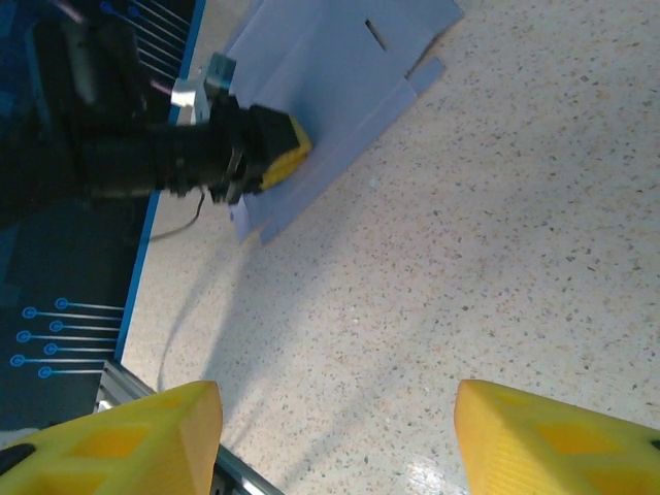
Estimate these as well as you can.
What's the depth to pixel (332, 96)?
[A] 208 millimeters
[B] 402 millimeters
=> [B] 402 millimeters
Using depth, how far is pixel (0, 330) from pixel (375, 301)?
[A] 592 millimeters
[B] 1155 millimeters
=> [A] 592 millimeters
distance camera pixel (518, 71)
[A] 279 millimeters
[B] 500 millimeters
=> [A] 279 millimeters
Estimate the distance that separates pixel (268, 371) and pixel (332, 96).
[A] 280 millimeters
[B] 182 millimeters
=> [A] 280 millimeters
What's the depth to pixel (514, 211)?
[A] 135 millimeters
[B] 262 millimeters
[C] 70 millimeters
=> [B] 262 millimeters
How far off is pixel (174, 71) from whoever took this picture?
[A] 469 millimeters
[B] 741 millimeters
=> [B] 741 millimeters
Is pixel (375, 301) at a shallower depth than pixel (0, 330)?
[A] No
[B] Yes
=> [B] Yes
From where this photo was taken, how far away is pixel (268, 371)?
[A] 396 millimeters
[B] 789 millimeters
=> [A] 396 millimeters
